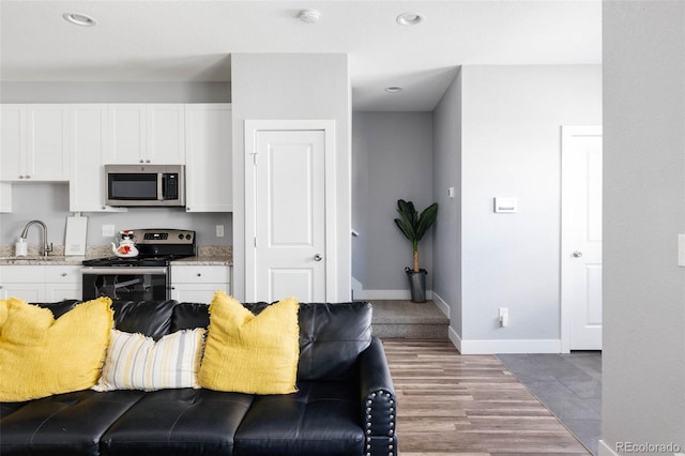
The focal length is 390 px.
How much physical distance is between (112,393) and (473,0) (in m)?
3.10

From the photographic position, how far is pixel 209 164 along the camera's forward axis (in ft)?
12.5

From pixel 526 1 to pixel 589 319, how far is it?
9.31ft

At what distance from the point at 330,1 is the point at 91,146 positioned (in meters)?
2.75

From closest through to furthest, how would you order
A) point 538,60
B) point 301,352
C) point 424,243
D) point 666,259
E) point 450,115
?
point 666,259
point 301,352
point 538,60
point 450,115
point 424,243

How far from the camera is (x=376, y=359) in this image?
6.20ft

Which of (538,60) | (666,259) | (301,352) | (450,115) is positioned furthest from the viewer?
(450,115)

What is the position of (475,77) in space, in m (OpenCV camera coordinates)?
(1.24, -1.40, 3.67)

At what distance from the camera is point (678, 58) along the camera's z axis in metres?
1.46

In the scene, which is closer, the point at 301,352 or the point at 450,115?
the point at 301,352

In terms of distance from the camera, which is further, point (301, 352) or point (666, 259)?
point (301, 352)

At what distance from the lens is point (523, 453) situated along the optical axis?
6.89 feet

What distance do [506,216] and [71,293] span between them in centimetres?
406

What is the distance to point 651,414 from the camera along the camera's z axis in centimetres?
163

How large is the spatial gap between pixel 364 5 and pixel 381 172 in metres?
2.72

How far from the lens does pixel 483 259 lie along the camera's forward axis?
12.1 feet

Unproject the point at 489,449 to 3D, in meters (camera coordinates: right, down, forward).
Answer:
(0.80, 1.20, 2.14)

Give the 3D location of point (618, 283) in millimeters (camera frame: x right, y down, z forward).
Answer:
(1271, 254, 1812)

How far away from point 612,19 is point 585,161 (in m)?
2.13

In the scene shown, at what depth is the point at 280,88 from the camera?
3.43 meters

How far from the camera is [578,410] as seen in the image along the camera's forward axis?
258 centimetres

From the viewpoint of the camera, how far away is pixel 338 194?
346 cm

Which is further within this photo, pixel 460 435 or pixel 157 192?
pixel 157 192
